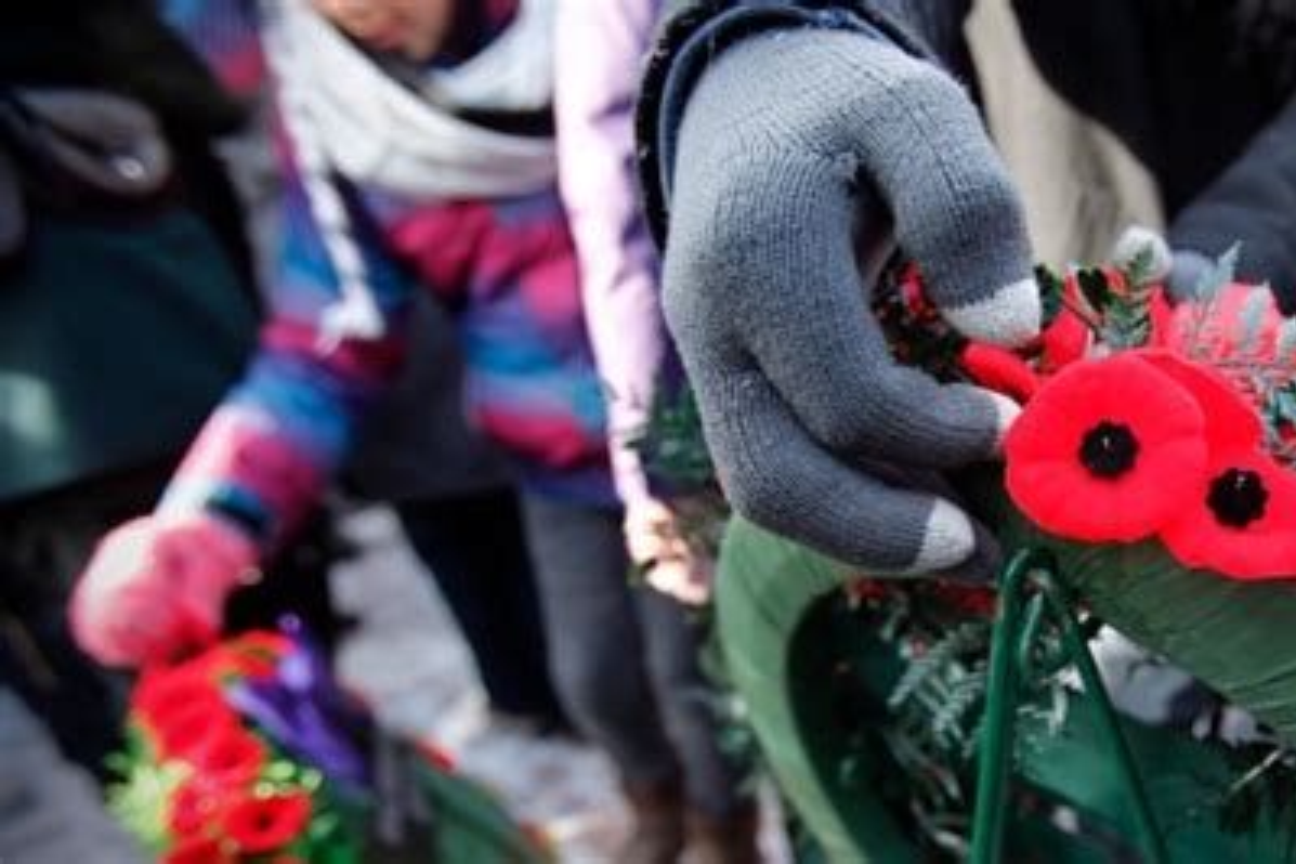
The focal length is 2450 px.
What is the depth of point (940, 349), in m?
0.802
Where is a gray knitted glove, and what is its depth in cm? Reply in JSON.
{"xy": [807, 290], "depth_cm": 71.4}
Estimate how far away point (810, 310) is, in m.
0.715
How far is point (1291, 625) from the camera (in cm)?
71.5
